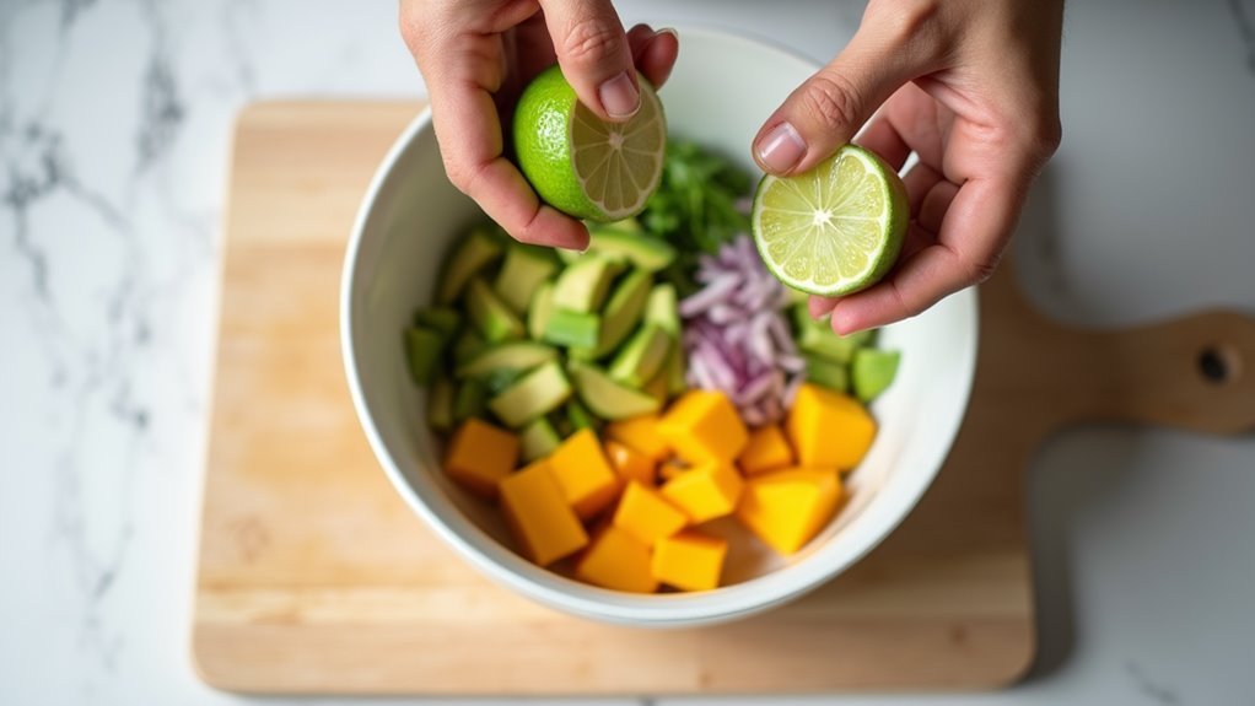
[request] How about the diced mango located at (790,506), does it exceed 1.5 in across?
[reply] No
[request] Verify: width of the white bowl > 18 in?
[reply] No
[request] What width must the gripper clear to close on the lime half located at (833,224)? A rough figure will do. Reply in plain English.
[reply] Somewhere near 2 in.
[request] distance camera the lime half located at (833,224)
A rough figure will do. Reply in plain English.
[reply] The depth is 19 in.
